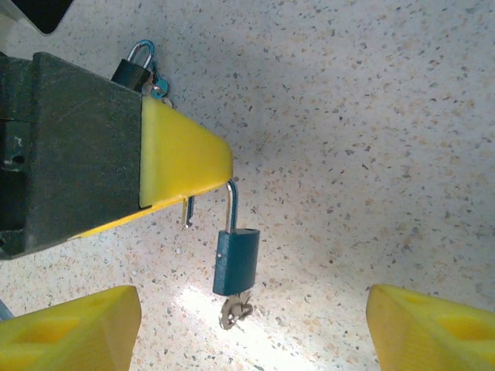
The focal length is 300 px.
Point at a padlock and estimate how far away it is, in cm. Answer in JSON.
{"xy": [237, 243], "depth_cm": 11.8}
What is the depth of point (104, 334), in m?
0.07
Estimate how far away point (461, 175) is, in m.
0.14
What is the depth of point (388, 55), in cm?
17.0
